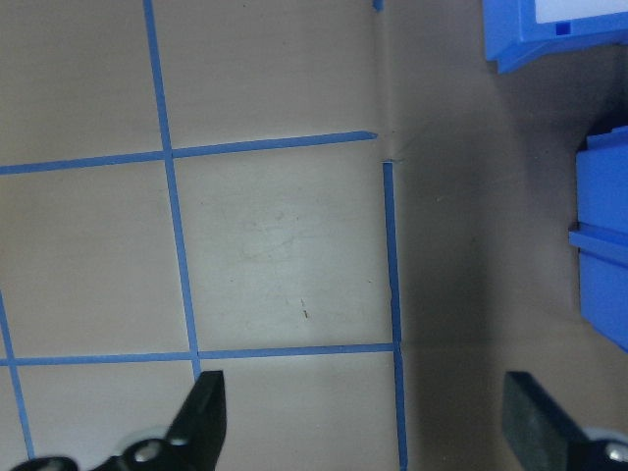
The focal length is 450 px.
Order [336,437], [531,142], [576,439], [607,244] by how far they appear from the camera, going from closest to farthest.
[576,439]
[607,244]
[531,142]
[336,437]

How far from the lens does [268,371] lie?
53.5 cm

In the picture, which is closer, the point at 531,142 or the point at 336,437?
the point at 531,142

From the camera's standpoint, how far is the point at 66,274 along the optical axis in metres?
0.540

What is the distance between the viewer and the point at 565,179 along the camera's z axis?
46.5 cm

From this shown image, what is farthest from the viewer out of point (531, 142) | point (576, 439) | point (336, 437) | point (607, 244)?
point (336, 437)

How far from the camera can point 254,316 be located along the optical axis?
1.722 ft

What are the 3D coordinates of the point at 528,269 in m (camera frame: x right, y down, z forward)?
(0.224, 0.036, 0.484)

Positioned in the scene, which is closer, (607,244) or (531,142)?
(607,244)

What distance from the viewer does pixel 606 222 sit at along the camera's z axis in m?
0.413

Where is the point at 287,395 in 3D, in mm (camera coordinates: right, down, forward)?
(-37, 190, 538)

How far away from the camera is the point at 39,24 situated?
0.491 m

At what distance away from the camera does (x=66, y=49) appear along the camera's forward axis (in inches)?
19.42

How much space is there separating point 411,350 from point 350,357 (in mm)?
69

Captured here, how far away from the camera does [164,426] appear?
1.837 feet

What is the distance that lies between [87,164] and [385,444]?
473 millimetres

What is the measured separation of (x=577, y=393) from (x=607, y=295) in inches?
5.73

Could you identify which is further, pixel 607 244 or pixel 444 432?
pixel 444 432

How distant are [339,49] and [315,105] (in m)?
0.060

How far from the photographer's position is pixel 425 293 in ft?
1.639

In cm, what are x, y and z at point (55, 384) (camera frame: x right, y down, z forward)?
(-32.9, 18.6, 56.7)

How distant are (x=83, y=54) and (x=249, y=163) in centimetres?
21.5

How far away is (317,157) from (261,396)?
0.949ft
